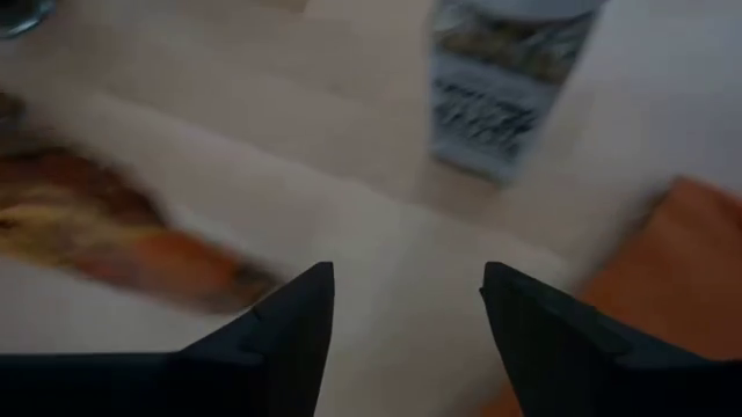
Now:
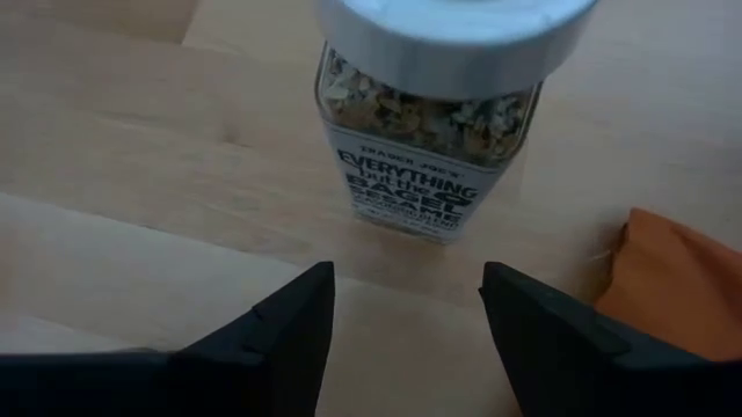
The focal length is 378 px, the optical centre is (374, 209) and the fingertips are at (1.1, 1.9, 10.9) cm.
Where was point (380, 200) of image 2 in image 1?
[458, 132]
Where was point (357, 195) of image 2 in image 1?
[440, 128]
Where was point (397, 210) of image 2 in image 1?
[470, 141]
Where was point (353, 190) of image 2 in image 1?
[437, 124]
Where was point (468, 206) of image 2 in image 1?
[528, 133]
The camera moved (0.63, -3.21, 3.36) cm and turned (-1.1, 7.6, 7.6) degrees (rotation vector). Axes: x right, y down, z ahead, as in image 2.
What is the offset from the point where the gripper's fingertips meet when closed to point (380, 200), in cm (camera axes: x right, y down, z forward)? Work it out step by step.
Same point in image 1: (458, 132)
Lens distortion: small
With the camera's turn undone = (458, 132) rotated by (1.1, -7.6, -7.6) degrees = (396, 119)
Shift in y = 119 - 200 = -81 px
Pixels from centre = 119 - 209 = -90 px
Depth = (focal length × move down - pixels from centre × move ahead) / shift = (378 × (-3.21) - (-90) × 3.36) / (-81) = (-1213.38 - (-302.4)) / (-81) = -910.98 / (-81) = 11.2 cm
Right of the camera = (x - centre x) × depth / focal length = (380 - 374) × 11.2 / 378 = 0.2 cm
Down from the camera = (y - centre y) × depth / focal length = (200 - 209) × 11.2 / 378 = -0.3 cm
Offset = (right, down, depth) - fingertips = (0.2, -0.3, 11.2) - (1.1, 1.9, 10.9) = (-0.9, -2.2, 0.3) cm
Between the fingers? no
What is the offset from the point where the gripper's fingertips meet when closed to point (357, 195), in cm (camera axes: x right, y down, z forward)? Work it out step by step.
Same point in image 1: (440, 128)
Lens distortion: small
With the camera's turn undone = (440, 128) rotated by (1.1, -7.6, -7.6) degrees = (378, 117)
Shift in y = 117 - 195 = -78 px
Pixels from centre = 117 - 209 = -92 px
Depth = (focal length × move down - pixels from centre × move ahead) / shift = (378 × (-3.21) - (-92) × 3.36) / (-78) = (-1213.38 - (-309.12)) / (-78) = -904.26 / (-78) = 11.6 cm
Right of the camera = (x - centre x) × depth / focal length = (357 - 374) × 11.6 / 378 = -0.5 cm
Down from the camera = (y - centre y) × depth / focal length = (195 - 209) × 11.6 / 378 = -0.4 cm
Offset = (right, down, depth) - fingertips = (-0.5, -0.4, 11.6) - (1.1, 1.9, 10.9) = (-1.6, -2.3, 0.7) cm
Between the fingers? no
